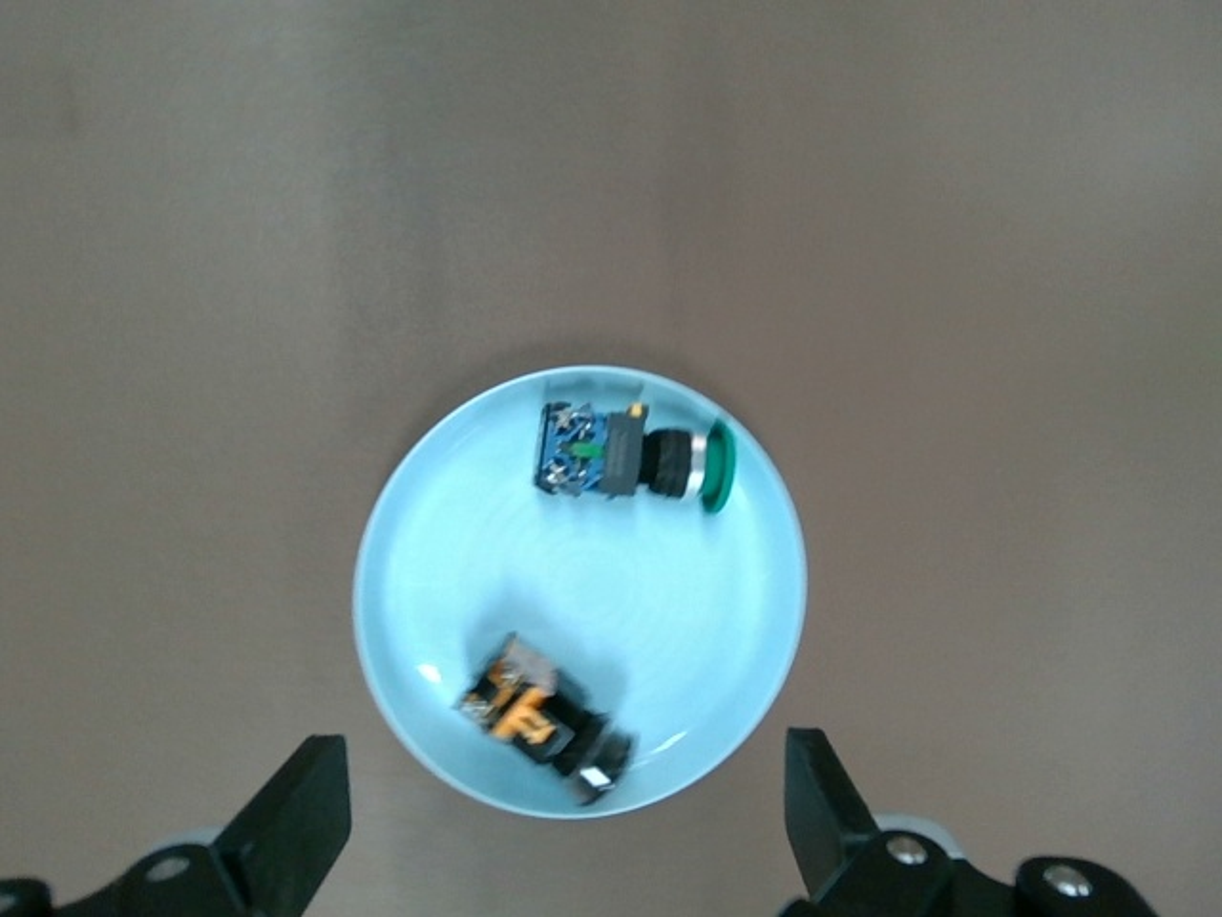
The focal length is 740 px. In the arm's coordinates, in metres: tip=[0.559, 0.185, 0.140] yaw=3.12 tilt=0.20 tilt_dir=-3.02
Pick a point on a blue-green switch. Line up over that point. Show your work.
Blue-green switch: at (623, 455)
Going straight down, the gripper lands at: (522, 598)
Gap right in the image ~ 0.038 m
Gap up in the image ~ 0.060 m
Image right, in the arm's axes = (cos(yaw), sin(yaw)) = (cos(3.12), sin(3.12)) = (-1.000, 0.022)
Image up, in the arm's axes = (-sin(yaw), cos(yaw)) = (-0.022, -1.000)
Move = gap right * image right + gap up * image up = 0.038 * (-1.000, 0.022) + 0.060 * (-0.022, -1.000) = (-0.039, -0.059) m
New position = tip + move = (0.559, 0.185) + (-0.039, -0.059) = (0.520, 0.126) m
Distance to move = sqrt((-0.039)**2 + (-0.059)**2) = 0.071 m
Already lined up (within 0.02 m)? 0.071 >= 0.02, so no
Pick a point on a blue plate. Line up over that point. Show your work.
Blue plate: at (413, 575)
Going straight down, the gripper lands at: (522, 598)
Gap right in the image ~ -0.044 m
Gap up in the image ~ 0.013 m
Image right, in the arm's axes = (cos(yaw), sin(yaw)) = (cos(3.12), sin(3.12)) = (-1.000, 0.022)
Image up, in the arm's axes = (-sin(yaw), cos(yaw)) = (-0.022, -1.000)
Move = gap right * image right + gap up * image up = -0.044 * (-1.000, 0.022) + 0.013 * (-0.022, -1.000) = (0.044, -0.014) m
New position = tip + move = (0.559, 0.185) + (0.044, -0.014) = (0.603, 0.171) m
Distance to move = sqrt(0.044**2 + (-0.014)**2) = 0.046 m
Already lined up (within 0.02 m)? 0.046 >= 0.02, so no
